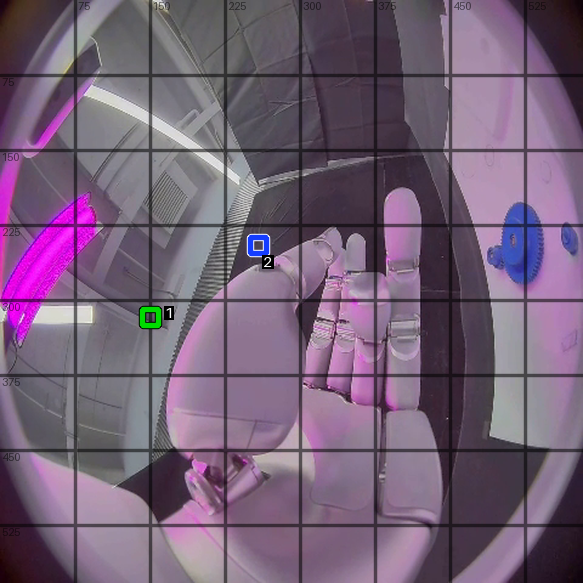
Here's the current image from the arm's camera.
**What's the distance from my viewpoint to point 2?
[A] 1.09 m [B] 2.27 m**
A

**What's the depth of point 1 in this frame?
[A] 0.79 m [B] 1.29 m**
B

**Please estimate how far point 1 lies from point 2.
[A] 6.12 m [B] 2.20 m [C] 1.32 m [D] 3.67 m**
C

